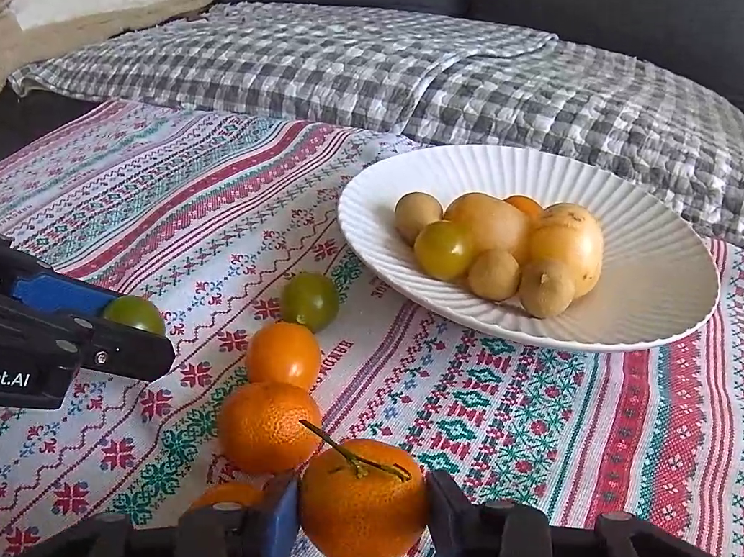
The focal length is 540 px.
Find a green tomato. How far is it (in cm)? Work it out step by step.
Pixel: (308, 302)
Opposite edges: (283, 289), (337, 311)
Size in the image = √((337 - 283)² + (311 - 289)²) = 58 px
Actual size ≈ 2.8 cm
Distance = focal length × actual size / size in the image = 540 × 2.8 / 58 = 26.1 cm
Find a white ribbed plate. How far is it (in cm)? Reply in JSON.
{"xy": [656, 293], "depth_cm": 25.0}
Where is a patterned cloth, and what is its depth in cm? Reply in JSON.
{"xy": [728, 435], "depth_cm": 19.9}
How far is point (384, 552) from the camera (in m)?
0.126
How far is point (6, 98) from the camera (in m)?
0.763
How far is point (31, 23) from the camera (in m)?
0.758
